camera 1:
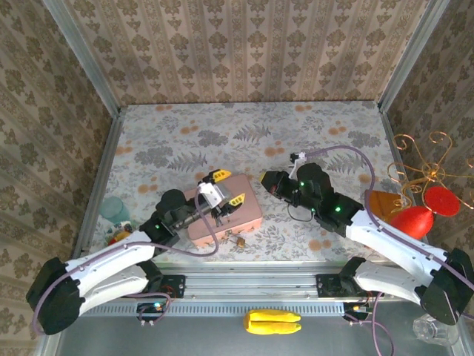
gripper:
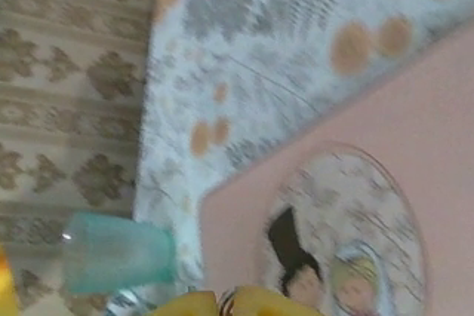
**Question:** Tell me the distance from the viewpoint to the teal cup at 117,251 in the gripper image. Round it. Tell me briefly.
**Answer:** Roughly 55 centimeters.

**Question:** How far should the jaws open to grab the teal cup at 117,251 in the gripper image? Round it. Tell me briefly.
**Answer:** About 7 centimeters, judging by the image.

